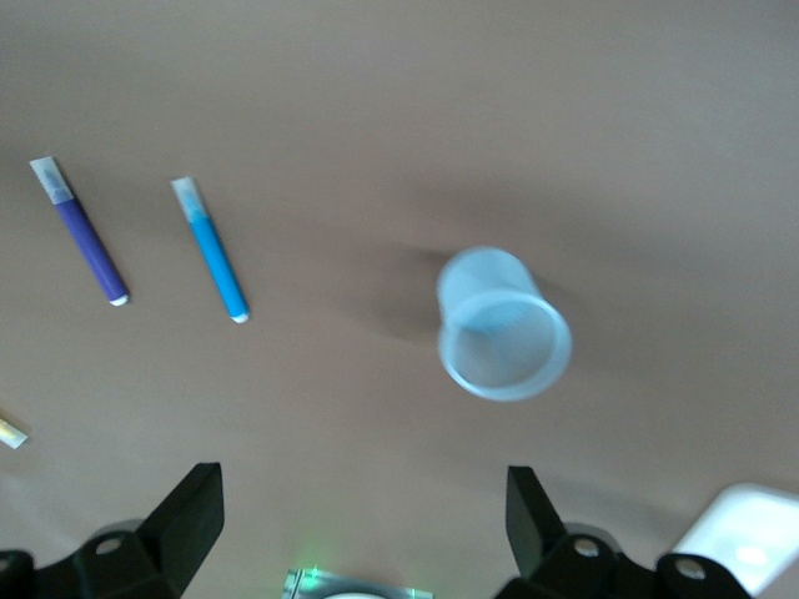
Would the marker near (45, 167) have to move rightward in the image to sit directly above or below the cup near (503, 340)?
Answer: yes
Which way in the image should the marker near (45, 167) be dragged so it ends up nearer the cup near (503, 340), left or right?
Answer: right
